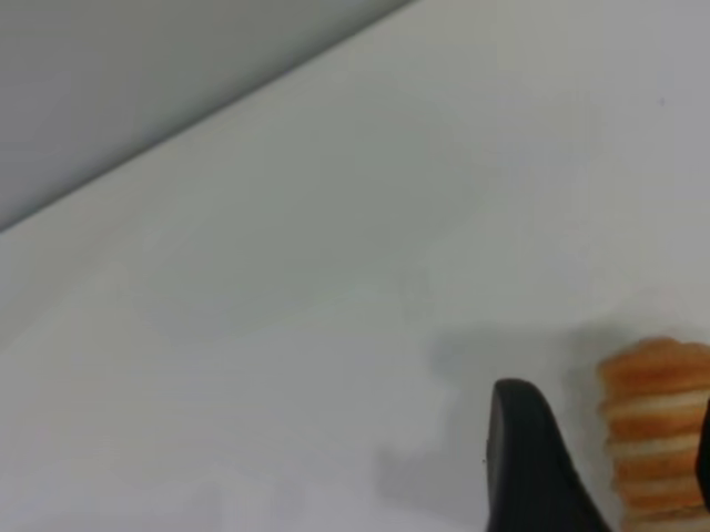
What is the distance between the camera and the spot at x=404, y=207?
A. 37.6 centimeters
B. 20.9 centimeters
A.
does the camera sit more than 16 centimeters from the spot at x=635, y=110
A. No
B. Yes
B.
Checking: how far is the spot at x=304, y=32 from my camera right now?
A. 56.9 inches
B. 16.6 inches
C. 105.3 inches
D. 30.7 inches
B.
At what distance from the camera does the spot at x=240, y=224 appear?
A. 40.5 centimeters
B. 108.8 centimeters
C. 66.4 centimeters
A.
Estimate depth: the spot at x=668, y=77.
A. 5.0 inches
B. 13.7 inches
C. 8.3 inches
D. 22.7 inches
B.
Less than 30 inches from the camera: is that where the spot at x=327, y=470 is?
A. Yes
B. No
A.
